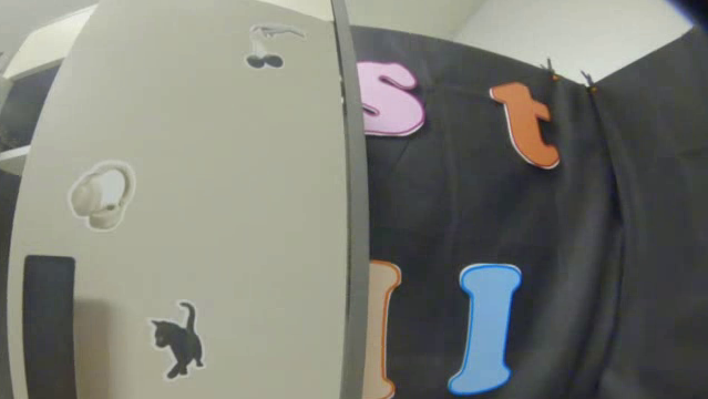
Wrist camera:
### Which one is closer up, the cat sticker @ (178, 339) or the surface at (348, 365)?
cat sticker @ (178, 339)

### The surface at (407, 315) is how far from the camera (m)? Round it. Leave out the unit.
0.64

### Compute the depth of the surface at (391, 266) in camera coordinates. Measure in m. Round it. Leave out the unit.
0.66

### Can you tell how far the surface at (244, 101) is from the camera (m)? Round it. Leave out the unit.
0.28

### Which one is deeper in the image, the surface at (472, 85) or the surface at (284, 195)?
surface at (472, 85)

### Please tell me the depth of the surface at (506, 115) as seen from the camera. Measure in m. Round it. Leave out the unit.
0.83

